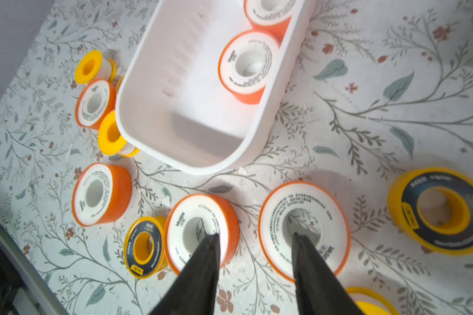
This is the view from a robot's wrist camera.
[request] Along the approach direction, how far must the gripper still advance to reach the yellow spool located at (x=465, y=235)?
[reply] Roughly 0.028 metres
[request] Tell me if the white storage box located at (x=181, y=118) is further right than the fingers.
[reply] No
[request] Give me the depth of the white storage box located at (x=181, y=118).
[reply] Roughly 0.253 metres
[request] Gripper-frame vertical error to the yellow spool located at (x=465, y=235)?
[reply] Down by 0.026 metres
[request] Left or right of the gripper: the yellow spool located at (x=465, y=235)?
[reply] Right
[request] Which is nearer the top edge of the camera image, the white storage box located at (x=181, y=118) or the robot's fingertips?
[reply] The white storage box located at (x=181, y=118)
